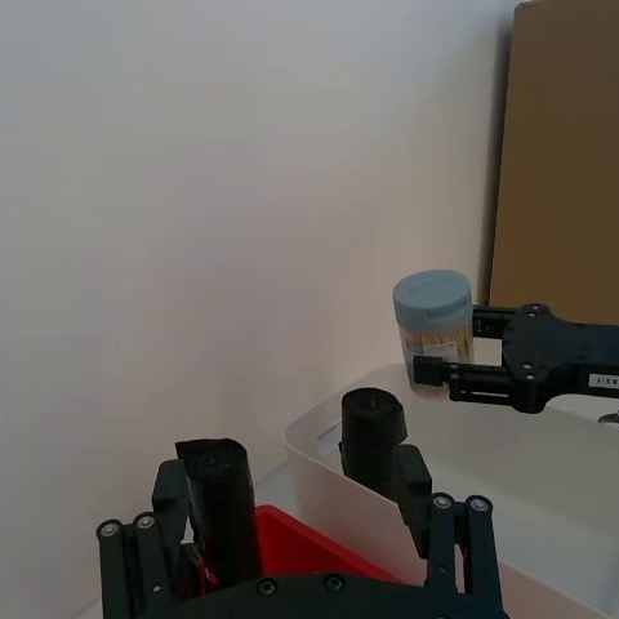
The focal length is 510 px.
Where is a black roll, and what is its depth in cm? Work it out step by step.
Position in the image: (217, 464)
Endpoints: (195, 516), (253, 503)
Apparent span = √((253 − 195)² + (516 − 503)²) = 59 px
True span ≈ 4.1 cm
Depth = focal length × true span ÷ apparent span = 510 × 4.1 ÷ 59 = 35.4 cm
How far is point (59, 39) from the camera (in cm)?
32.9
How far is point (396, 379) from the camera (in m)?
0.56
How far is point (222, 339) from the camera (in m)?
0.48
